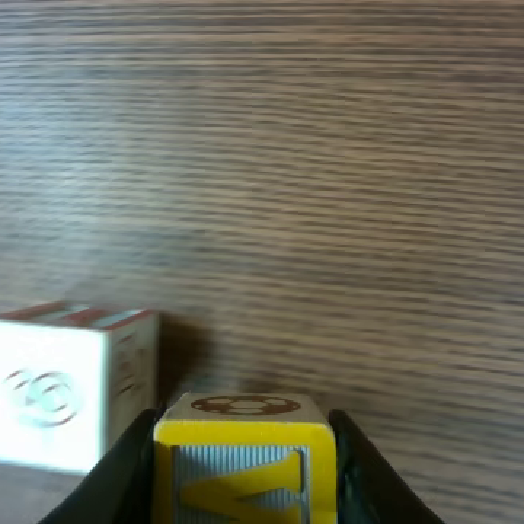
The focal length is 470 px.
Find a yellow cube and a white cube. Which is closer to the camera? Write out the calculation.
Yellow cube: pixel (243, 444), depth ≈ 7.4 cm
White cube: pixel (66, 354), depth ≈ 9.6 cm
Compare the depths: 7.4 < 9.6
Answer: yellow cube
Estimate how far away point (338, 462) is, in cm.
7.8
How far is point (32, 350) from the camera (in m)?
0.097
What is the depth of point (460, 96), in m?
0.110
